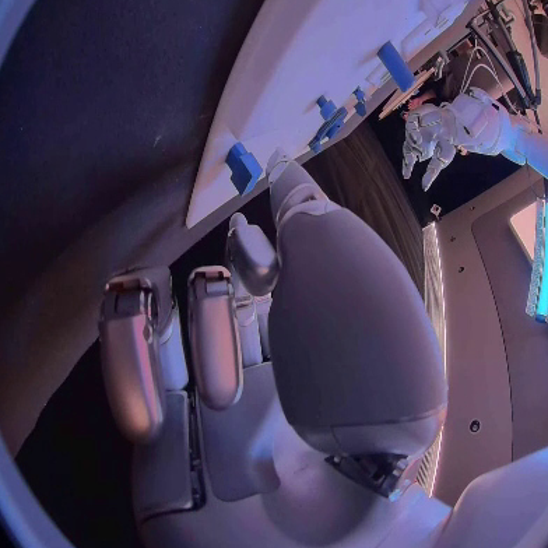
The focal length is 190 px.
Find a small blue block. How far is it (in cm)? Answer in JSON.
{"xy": [246, 172], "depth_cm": 12.8}
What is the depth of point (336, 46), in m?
0.08
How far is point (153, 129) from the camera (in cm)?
6.7
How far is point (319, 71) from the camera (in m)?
0.10
